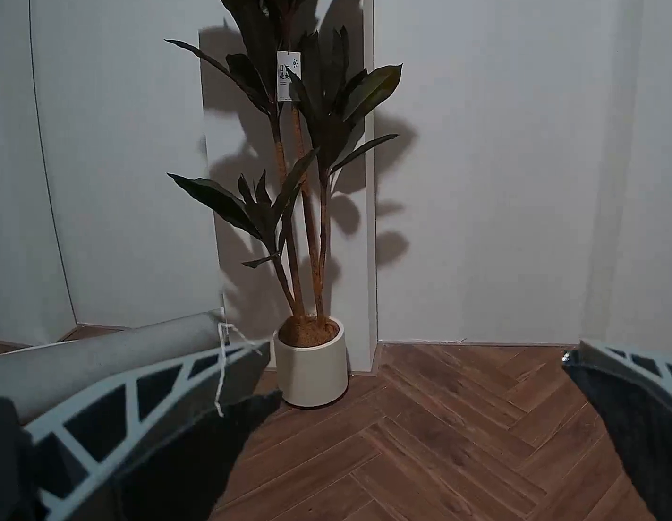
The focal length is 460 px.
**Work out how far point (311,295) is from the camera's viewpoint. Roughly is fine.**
It's about 1.5 m away.

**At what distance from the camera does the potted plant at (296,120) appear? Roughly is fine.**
Estimated at 1.2 m.

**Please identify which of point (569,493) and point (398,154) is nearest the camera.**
The closer one is point (569,493).

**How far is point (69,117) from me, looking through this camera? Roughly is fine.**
Roughly 1.7 m.

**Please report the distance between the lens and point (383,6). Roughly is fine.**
1.4 m, roughly.

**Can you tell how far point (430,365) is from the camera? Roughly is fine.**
Looks like 1.6 m.

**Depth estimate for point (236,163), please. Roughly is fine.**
Roughly 1.5 m.

